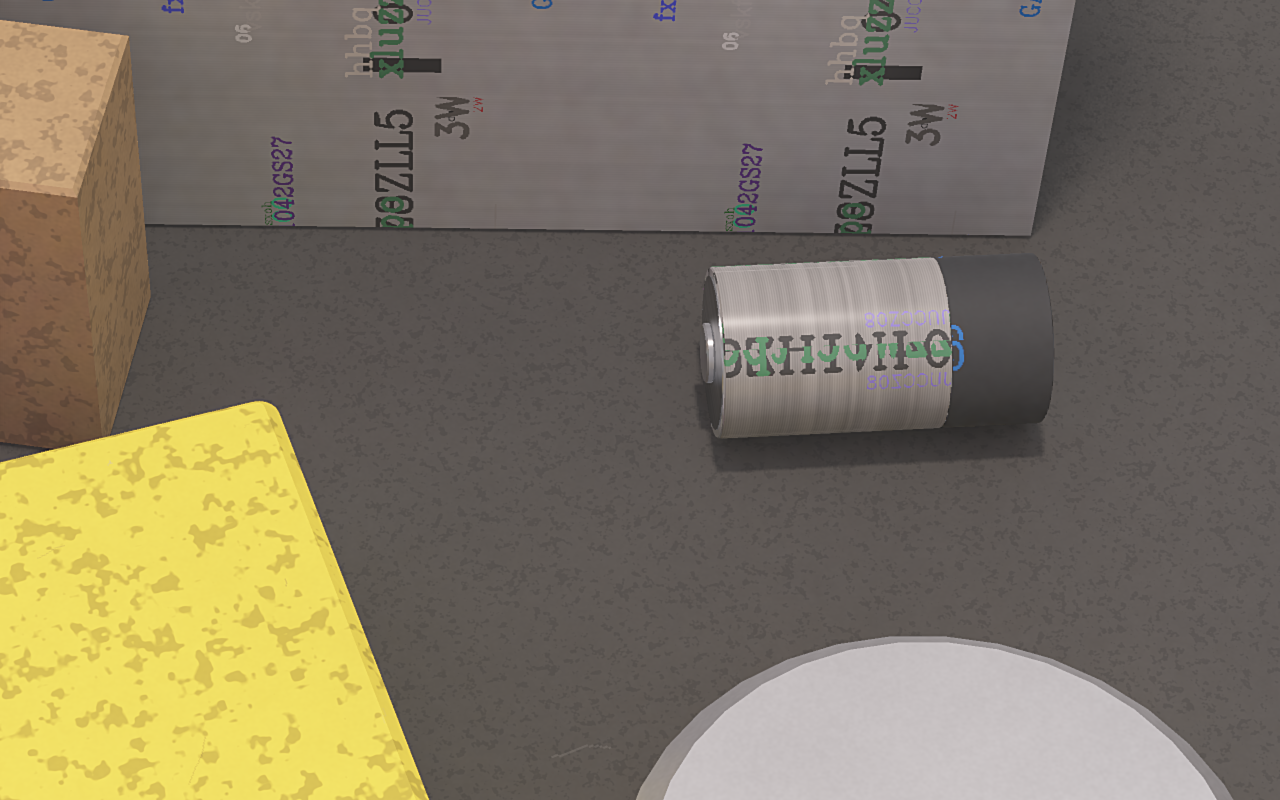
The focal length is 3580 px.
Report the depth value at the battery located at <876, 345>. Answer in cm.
53.0 centimetres

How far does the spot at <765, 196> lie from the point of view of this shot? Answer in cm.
56.8 centimetres

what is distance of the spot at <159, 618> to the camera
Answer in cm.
47.4 centimetres

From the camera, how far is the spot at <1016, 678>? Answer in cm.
47.6 centimetres

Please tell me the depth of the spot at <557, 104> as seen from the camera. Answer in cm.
55.1 centimetres

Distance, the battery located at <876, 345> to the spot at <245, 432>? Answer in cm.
9.7 centimetres

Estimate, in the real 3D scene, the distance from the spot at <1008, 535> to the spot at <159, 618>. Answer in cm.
13.5 centimetres

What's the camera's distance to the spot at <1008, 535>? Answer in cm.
53.7 centimetres

